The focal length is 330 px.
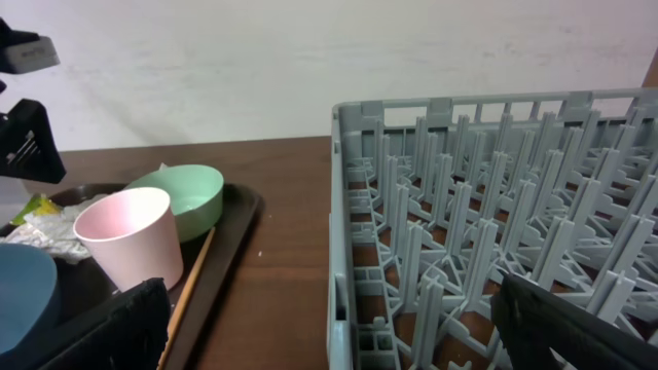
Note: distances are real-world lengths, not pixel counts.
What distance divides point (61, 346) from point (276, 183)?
42.2 centimetres

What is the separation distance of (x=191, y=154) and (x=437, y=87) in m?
0.45

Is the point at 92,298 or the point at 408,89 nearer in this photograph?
the point at 92,298

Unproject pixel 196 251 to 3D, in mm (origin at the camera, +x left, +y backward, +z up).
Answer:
(137, -354, -72)

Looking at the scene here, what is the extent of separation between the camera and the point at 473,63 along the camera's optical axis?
22.06 inches

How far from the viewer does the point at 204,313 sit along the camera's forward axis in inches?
11.16

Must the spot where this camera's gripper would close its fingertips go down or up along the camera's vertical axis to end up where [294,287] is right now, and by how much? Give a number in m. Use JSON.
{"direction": "down", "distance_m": 0.062}

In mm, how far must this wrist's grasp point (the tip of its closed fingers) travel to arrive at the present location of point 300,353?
188

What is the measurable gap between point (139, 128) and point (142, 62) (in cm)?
12.5

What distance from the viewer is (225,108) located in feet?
1.96

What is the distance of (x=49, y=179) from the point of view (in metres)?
0.29

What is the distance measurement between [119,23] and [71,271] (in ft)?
1.31

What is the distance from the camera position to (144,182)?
40.9 centimetres

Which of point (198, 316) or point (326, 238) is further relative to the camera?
point (326, 238)

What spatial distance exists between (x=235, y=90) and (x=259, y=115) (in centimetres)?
5.8

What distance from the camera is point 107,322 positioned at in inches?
2.83

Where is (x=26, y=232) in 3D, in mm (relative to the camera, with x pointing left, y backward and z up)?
(318, -350, -52)

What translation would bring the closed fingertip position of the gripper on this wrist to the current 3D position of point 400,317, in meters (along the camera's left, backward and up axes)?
(-0.061, -0.179, -0.075)

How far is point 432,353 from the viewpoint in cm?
22.4

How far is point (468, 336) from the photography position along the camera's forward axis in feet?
0.80

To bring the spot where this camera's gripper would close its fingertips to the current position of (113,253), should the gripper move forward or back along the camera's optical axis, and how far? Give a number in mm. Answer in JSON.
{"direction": "forward", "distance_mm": 164}

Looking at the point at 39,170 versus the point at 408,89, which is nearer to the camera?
the point at 39,170

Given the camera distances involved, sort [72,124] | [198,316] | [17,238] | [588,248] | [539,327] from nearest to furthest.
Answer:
1. [539,327]
2. [198,316]
3. [588,248]
4. [17,238]
5. [72,124]

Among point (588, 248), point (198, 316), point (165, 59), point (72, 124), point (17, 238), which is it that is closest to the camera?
point (198, 316)

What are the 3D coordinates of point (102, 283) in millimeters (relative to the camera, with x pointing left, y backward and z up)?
(221, -326, -98)

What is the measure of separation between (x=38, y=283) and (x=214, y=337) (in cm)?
16.8

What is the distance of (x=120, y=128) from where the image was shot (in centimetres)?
61.8
